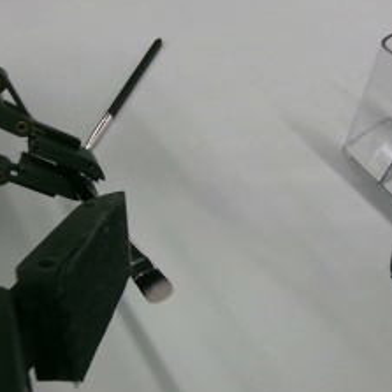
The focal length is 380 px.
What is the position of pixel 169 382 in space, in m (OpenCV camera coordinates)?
(-0.015, 0.109, 0.225)

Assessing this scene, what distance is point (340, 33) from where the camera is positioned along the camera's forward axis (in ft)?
1.16

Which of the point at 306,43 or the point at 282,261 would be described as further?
the point at 306,43

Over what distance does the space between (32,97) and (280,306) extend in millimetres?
275

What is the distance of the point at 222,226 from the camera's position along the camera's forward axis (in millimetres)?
271

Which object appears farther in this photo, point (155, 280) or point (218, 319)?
point (218, 319)

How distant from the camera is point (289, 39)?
35.8 cm

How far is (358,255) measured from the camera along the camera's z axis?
24.9cm

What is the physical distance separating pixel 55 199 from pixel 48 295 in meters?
0.24

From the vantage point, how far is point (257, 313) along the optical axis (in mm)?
239

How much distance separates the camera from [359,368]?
0.22 m

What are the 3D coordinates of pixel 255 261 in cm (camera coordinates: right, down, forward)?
(4.1, 4.4, 25.5)

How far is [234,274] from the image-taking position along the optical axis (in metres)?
0.25

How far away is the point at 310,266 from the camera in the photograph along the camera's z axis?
24.9cm

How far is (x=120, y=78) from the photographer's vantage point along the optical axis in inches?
13.85

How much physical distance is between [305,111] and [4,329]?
0.969ft

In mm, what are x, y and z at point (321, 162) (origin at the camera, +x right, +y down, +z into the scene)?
(96, -26, 288)

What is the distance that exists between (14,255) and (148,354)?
4.63 inches

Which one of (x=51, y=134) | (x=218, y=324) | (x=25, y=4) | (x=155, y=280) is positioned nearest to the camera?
(x=155, y=280)

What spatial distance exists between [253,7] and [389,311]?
0.31 meters

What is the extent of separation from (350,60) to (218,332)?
10.40 inches

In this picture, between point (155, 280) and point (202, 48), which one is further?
point (202, 48)

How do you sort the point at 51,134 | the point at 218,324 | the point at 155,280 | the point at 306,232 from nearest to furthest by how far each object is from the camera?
the point at 155,280 → the point at 51,134 → the point at 218,324 → the point at 306,232
